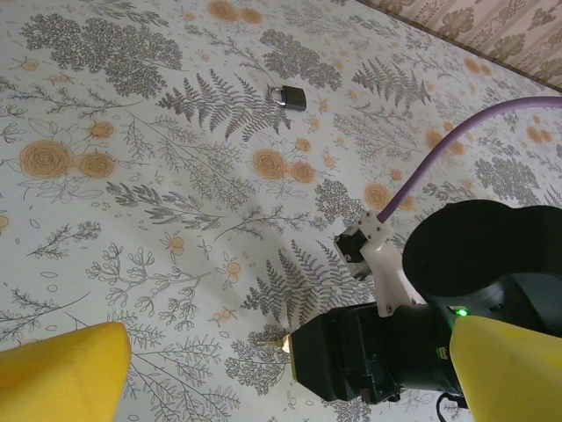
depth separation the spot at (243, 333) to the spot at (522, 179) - 272 mm
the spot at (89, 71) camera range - 352 mm
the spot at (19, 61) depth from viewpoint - 329 mm
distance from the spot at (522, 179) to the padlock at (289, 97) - 439 mm
